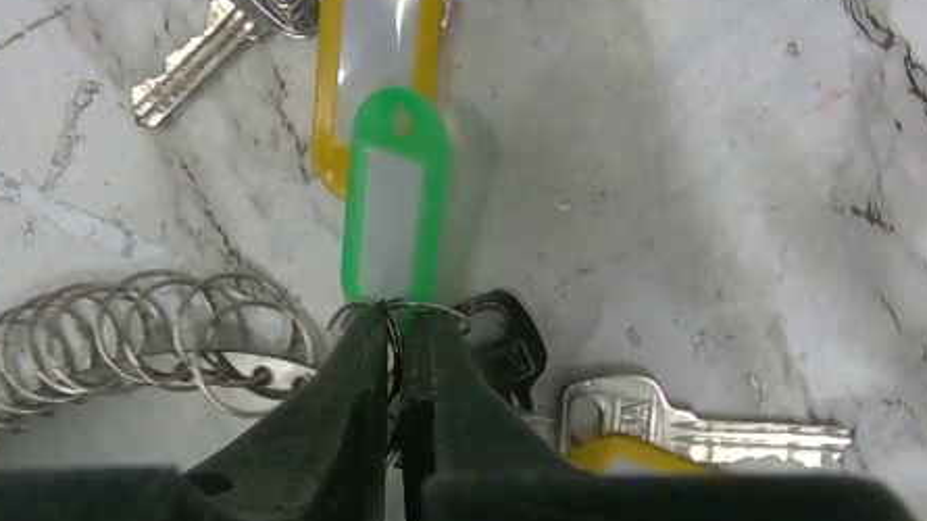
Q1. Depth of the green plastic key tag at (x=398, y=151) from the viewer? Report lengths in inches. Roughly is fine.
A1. 6 inches.

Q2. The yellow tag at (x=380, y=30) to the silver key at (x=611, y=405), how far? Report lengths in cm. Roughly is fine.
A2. 8 centimeters.

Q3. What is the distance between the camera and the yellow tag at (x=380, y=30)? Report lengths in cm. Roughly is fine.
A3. 15 centimeters.

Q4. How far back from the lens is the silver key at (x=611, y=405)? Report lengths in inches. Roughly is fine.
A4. 6 inches.

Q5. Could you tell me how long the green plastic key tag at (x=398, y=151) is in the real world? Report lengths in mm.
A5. 38 millimeters.

